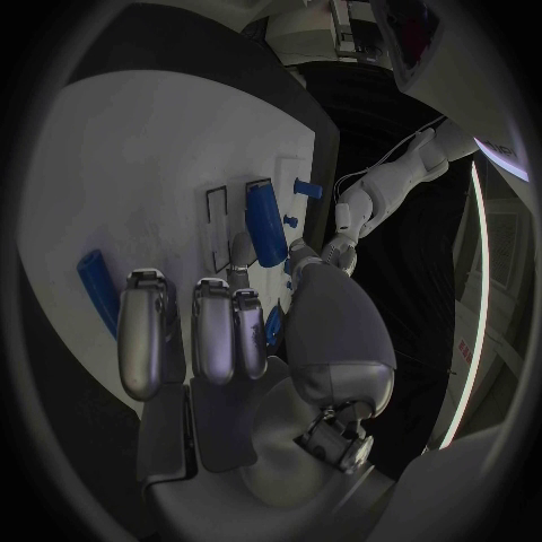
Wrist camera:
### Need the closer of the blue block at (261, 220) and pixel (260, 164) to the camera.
blue block at (261, 220)

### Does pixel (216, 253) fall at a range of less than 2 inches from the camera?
No.

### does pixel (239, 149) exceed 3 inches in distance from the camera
Yes.

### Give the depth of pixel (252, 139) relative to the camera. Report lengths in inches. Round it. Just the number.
5

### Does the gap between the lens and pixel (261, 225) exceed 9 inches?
No.

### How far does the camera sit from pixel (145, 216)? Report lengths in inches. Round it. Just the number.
3

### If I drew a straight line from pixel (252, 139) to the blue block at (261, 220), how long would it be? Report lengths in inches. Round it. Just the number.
3

